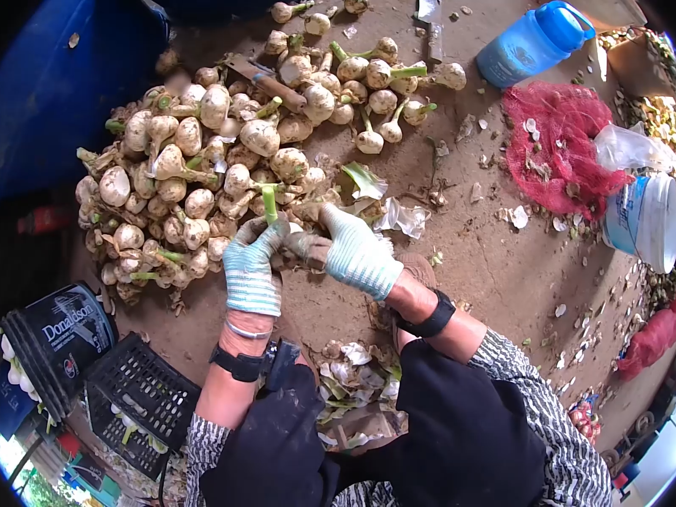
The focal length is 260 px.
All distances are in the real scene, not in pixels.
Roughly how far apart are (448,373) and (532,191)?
1.475ft

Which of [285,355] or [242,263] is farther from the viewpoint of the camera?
[285,355]

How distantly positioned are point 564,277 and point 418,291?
574 mm

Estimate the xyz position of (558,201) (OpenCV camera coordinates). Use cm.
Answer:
(50.9, -12.8, 43.0)

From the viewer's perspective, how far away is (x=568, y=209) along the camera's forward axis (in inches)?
17.34

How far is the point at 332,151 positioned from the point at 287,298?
29.7 cm

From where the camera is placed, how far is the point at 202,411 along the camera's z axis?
0.235 metres

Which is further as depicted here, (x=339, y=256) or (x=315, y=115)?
(x=315, y=115)

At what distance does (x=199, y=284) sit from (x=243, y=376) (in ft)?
1.055

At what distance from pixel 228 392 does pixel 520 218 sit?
2.004 ft

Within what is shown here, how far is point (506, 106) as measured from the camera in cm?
40.4

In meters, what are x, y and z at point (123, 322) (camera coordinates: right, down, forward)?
(-0.595, 0.181, 0.515)

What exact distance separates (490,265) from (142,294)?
81.7 centimetres

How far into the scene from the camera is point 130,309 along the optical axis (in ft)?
1.661

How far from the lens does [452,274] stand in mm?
499

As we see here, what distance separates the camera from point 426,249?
1.585 feet

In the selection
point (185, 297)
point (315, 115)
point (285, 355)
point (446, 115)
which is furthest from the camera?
point (185, 297)

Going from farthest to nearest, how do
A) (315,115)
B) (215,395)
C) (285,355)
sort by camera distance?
(315,115) > (285,355) > (215,395)

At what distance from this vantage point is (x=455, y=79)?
363 millimetres

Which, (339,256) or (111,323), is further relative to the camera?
(111,323)

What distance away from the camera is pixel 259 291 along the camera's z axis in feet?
0.841

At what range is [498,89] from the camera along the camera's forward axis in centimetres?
39.9

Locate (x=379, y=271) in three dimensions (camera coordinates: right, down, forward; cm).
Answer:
(4.2, 1.8, 25.8)
